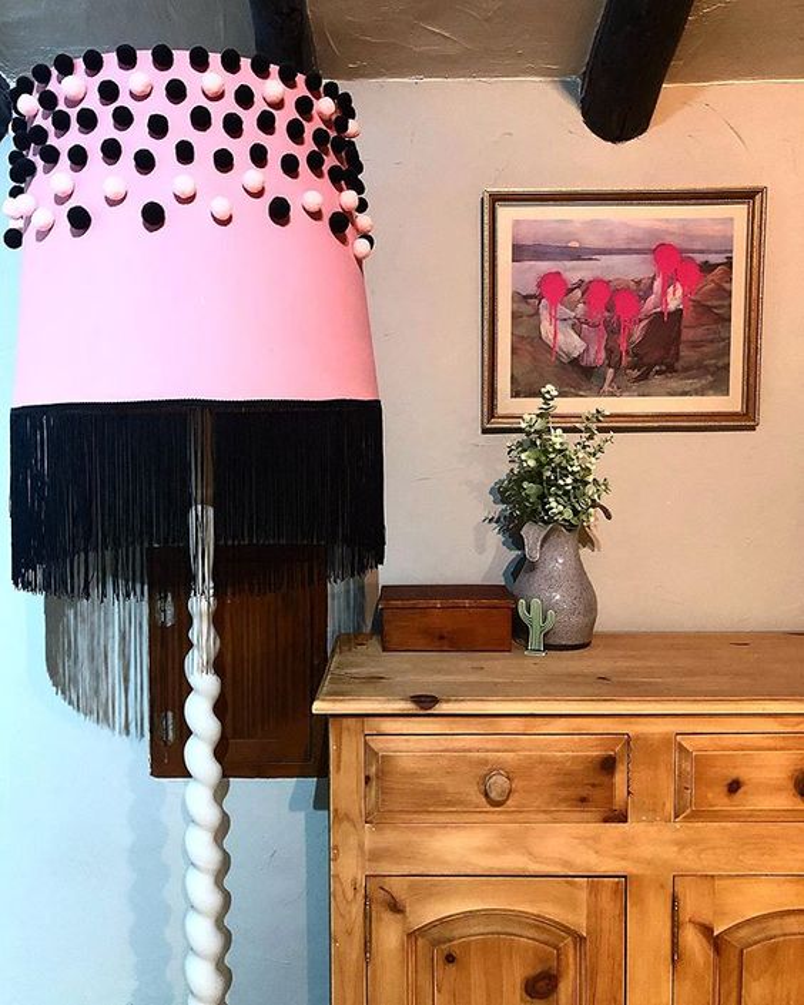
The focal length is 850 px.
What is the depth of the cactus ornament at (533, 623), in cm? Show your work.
Opposite edges: (535, 598), (535, 654)
True size ≈ 9.4 cm
Apparent size = 654 − 598 = 56 px
Depth = focal length × true size ÷ apparent size = 850 × 9.4 ÷ 56 = 142.7 cm
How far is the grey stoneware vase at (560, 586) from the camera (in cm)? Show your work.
Opposite edges: (534, 523), (570, 650)
True size ≈ 22.3 cm
Apparent size = √((570 − 534)² + (650 − 523)²) = 132 px
Depth = focal length × true size ÷ apparent size = 850 × 22.3 ÷ 132 = 143.6 cm
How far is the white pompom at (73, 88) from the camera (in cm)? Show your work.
Opposite edges: (73, 74), (73, 106)
True size ≈ 3.7 cm
Apparent size = 106 − 74 = 32 px
Depth = focal length × true size ÷ apparent size = 850 × 3.7 ÷ 32 = 98.3 cm
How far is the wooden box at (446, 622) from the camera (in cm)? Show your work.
Opposite edges: (379, 618), (513, 618)
True size ≈ 22.1 cm
Apparent size = 513 − 379 = 134 px
Depth = focal length × true size ÷ apparent size = 850 × 22.1 ÷ 134 = 140.2 cm
